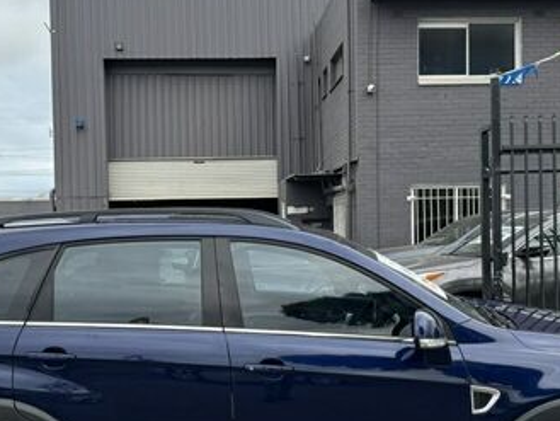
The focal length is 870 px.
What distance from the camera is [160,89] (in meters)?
22.9

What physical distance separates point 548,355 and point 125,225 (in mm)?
1975

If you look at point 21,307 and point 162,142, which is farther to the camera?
point 162,142

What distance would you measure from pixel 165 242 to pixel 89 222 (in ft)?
1.34

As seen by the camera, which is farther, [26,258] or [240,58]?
[240,58]

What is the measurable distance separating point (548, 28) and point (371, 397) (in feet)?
44.6

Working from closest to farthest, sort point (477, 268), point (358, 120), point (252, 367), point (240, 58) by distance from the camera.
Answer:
point (252, 367) → point (477, 268) → point (358, 120) → point (240, 58)

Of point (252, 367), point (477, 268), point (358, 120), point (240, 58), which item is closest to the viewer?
point (252, 367)

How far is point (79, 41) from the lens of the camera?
865 inches

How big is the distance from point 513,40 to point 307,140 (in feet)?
25.0

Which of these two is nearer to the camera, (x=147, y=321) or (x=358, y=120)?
(x=147, y=321)

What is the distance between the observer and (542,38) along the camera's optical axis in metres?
15.9

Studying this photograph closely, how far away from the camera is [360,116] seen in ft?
51.2

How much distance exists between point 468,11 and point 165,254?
13.0 metres

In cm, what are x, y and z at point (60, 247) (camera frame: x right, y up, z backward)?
(-100, -17, -394)

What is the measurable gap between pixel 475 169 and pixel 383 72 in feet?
7.80

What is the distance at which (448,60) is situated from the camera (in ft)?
52.3

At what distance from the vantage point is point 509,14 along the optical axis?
52.2 feet

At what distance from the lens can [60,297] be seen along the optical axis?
384 centimetres

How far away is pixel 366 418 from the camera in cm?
368

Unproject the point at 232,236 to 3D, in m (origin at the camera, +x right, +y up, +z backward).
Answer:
(-0.22, -0.12, -3.94)

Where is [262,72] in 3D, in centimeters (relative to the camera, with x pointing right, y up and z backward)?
(-46, 363, -2314)

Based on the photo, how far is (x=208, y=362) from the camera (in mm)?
3678
